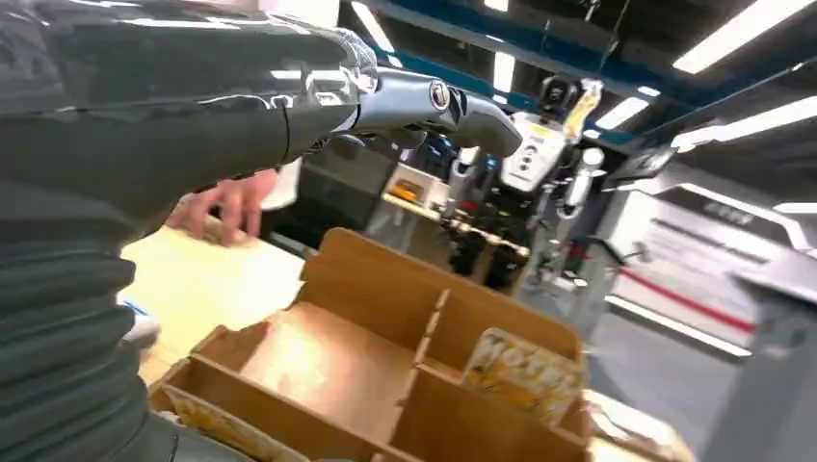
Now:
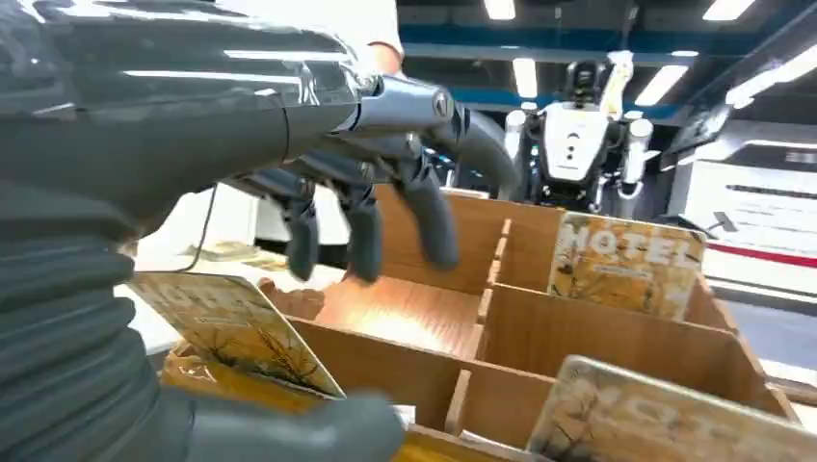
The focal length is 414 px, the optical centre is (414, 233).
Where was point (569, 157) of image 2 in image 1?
[523, 167]
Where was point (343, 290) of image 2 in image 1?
[286, 321]
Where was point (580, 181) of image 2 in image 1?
[527, 192]
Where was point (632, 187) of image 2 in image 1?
[572, 209]
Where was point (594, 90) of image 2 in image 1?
[561, 110]
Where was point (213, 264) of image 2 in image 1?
hidden
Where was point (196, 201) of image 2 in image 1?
hidden
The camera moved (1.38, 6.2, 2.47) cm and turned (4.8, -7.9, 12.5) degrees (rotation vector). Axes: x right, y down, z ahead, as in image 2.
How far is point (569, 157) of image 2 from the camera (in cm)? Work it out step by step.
In image 1: (523, 167)
Lens distortion: small
Without the rotation = (523, 167) rotated by (-4.8, 7.9, -12.5) degrees = (571, 171)
Parallax in y = 171 - 157 = 14 px
Pixels from centre = 171 - 233 = -62 px
Depth = (focal length · move down - pixels from centre · move ahead) / parallax = (414 · 6.2 - (-62) · 2.47) / 14 = (2566.8 - (-153.14)) / 14 = 2719.94 / 14 = 194.3 cm
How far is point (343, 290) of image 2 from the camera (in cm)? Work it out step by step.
In image 1: (286, 321)
Lens distortion: small
Without the rotation = (286, 321) rotated by (-4.8, 7.9, -12.5) degrees = (369, 374)
Parallax in y = 374 - 290 = 84 px
Pixels from centre = 374 - 233 = 141 px
Depth = (focal length · move down - pixels from centre · move ahead) / parallax = (414 · 6.2 - 141 · 2.47) / 84 = (2566.8 - 348.27) / 84 = 2218.53 / 84 = 26.4 cm
